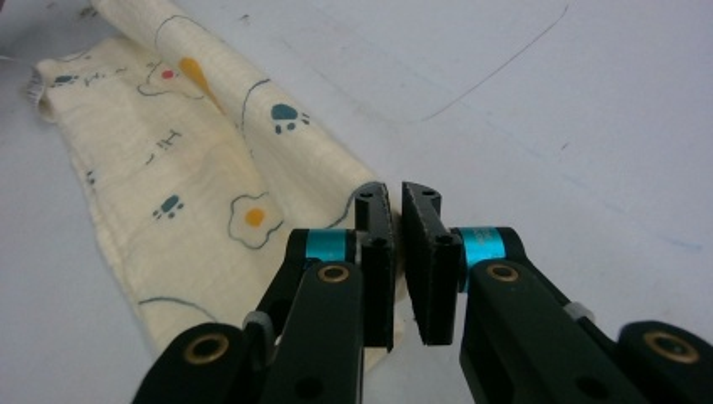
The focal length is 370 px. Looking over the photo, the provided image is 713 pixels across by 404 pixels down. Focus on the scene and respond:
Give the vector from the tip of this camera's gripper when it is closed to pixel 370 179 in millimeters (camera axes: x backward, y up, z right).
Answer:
(-19, 14, -4)

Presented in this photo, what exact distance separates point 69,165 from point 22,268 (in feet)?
0.210

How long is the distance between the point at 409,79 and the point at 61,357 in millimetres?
212

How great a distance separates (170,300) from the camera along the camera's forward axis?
16.2cm

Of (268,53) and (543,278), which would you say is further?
(268,53)

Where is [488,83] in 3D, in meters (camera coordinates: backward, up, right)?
(-0.191, 0.062, 0.069)

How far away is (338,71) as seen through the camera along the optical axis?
0.706 feet

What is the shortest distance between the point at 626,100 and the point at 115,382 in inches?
10.14

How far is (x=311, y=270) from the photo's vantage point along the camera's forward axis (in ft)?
0.233

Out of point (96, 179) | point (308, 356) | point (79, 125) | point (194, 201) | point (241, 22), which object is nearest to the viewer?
point (308, 356)

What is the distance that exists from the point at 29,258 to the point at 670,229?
29.5cm

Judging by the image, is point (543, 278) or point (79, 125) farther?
point (79, 125)

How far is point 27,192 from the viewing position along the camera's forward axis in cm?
21.2

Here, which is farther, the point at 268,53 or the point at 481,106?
the point at 268,53

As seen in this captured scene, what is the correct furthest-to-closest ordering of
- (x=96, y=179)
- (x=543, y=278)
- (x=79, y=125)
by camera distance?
(x=79, y=125) → (x=96, y=179) → (x=543, y=278)

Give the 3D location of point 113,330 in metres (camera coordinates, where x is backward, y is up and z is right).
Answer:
(-0.160, -0.057, -0.107)

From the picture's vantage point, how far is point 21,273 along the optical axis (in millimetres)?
184

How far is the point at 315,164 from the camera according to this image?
14.2cm

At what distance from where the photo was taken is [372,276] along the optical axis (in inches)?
3.05

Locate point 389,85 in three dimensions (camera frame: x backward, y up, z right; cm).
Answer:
(-20.2, 6.4, 1.8)

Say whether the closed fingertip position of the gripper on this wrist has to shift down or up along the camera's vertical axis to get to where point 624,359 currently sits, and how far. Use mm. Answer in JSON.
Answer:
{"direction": "down", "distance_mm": 17}

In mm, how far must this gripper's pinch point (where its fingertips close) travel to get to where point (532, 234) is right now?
72

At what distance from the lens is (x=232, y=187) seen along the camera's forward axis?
184 mm

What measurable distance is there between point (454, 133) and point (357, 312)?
13.8 cm

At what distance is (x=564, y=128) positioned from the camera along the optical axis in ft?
0.557

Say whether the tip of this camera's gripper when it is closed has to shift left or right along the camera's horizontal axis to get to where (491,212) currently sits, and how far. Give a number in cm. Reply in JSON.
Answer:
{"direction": "right", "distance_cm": 4.9}
